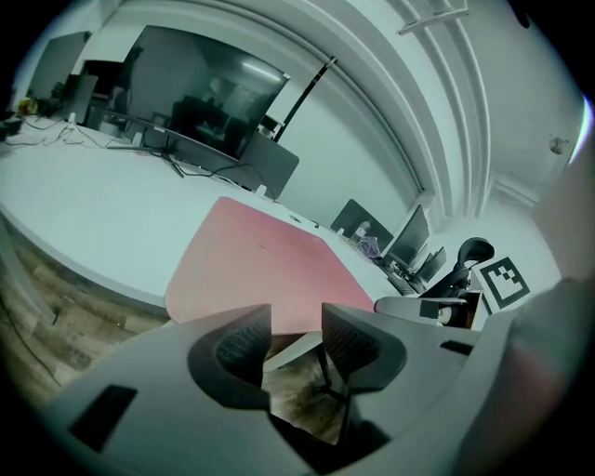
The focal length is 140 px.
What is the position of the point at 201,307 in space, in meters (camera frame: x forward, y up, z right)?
(0.125, -0.076, -0.103)

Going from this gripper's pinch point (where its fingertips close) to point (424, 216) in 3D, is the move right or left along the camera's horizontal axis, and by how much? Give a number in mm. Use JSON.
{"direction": "right", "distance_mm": 788}

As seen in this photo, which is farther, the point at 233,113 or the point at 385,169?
the point at 385,169

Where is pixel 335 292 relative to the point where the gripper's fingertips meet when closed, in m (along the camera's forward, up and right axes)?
(0.190, -0.074, 0.077)

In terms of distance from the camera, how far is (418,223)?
71.3 centimetres

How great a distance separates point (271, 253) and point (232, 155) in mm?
390

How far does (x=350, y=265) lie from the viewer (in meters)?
0.580

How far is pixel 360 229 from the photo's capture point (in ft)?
3.052

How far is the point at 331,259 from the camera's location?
1.535 feet

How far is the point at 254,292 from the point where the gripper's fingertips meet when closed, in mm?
105

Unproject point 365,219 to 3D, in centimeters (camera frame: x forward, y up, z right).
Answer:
(98.0, 12.0, 50.5)

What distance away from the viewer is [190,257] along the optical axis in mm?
167

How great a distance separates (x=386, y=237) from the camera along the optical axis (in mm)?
1227

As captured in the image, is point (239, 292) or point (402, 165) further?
point (402, 165)

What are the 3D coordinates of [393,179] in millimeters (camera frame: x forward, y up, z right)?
(1259, 591, 1010)

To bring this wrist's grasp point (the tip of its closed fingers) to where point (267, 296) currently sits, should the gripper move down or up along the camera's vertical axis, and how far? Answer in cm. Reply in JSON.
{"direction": "down", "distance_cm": 3.4}

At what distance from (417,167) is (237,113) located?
1.763 metres

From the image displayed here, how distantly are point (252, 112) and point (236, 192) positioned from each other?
1.005 ft

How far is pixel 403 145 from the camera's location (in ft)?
3.402

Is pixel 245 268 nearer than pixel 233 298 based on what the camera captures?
No

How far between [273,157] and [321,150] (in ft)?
1.616

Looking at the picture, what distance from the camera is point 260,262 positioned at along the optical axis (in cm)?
25.0

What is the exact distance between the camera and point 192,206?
0.284 m

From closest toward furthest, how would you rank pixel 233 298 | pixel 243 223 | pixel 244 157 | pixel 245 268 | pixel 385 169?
1. pixel 233 298
2. pixel 245 268
3. pixel 243 223
4. pixel 244 157
5. pixel 385 169

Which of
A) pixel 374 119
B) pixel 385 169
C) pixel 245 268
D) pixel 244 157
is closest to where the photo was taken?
pixel 245 268

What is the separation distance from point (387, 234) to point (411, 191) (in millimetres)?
827

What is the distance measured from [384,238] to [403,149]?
93.5cm
